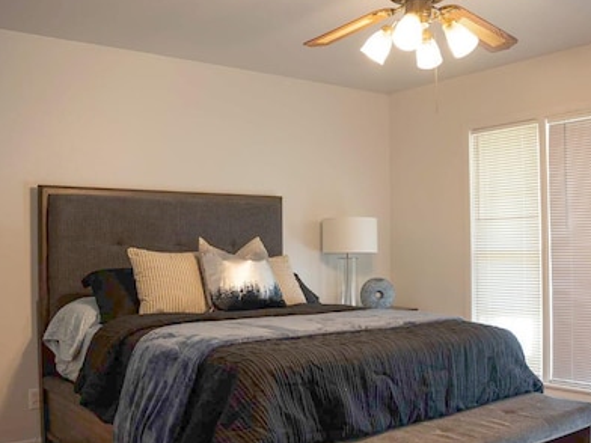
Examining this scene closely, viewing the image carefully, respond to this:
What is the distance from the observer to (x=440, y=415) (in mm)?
2610

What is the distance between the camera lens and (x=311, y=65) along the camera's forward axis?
4.70 metres

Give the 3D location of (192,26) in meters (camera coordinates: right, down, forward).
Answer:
(-0.58, -1.11, 3.90)

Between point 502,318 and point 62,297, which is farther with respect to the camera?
point 502,318

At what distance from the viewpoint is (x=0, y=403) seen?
3.86 m

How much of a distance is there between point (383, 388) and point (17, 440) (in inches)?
97.5

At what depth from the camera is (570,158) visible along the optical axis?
426 cm

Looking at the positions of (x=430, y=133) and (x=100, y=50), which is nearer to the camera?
(x=100, y=50)

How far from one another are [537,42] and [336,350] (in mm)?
2685

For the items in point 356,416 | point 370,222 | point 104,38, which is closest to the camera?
point 356,416

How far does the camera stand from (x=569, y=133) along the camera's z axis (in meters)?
4.27

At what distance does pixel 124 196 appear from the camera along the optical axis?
4.18 metres

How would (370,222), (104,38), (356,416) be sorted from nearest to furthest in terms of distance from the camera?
(356,416) < (104,38) < (370,222)

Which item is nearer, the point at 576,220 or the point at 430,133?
the point at 576,220

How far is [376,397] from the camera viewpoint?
2440mm

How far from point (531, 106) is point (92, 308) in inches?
122

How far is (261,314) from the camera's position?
3545 millimetres

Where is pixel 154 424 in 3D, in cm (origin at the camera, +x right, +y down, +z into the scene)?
(-52, 76, 248)

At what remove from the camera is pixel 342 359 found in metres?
2.44

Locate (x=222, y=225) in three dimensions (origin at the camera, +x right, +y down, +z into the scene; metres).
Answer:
(-0.48, 0.03, 4.51)

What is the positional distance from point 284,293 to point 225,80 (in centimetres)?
161

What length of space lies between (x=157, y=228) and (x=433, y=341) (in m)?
2.13

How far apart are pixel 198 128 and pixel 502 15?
2113 millimetres
